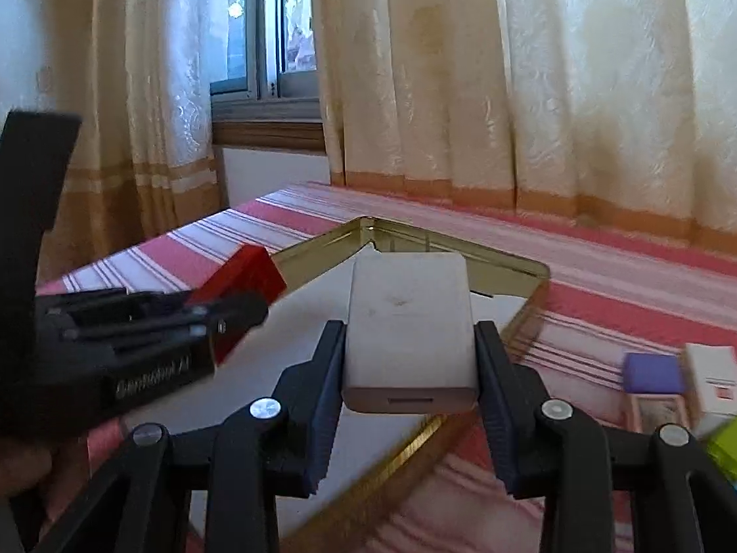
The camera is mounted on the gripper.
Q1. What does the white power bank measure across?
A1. 3.5 cm

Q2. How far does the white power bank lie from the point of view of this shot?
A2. 11.0 cm

